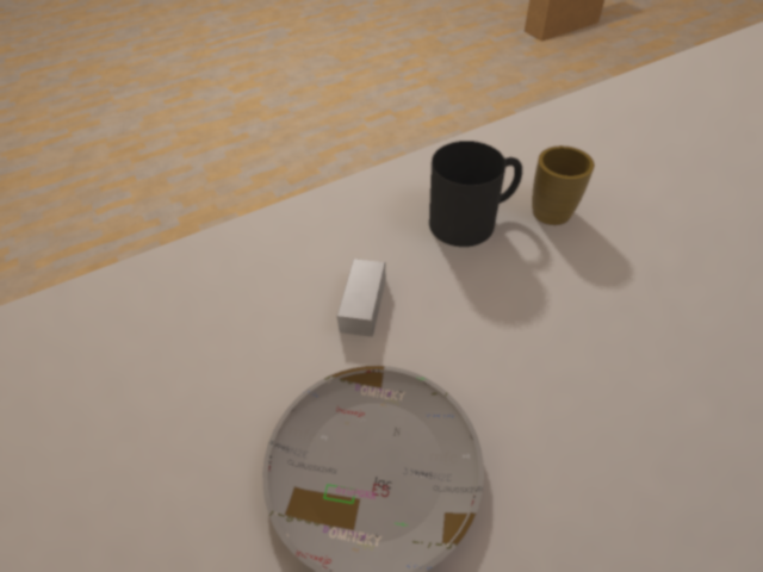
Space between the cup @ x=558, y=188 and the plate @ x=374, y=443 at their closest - 258 mm
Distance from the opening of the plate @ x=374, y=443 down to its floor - 14 mm
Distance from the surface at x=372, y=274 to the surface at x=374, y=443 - 172 mm
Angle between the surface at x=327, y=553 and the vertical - 64 deg
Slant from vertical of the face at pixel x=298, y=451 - 69 deg
